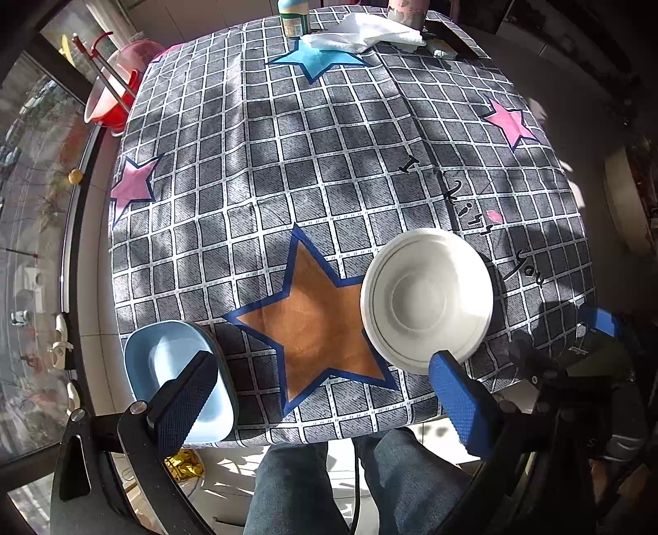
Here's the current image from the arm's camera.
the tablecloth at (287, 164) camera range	27.7 centimeters
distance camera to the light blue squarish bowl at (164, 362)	24.5 centimeters
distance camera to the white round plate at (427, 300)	25.1 centimeters
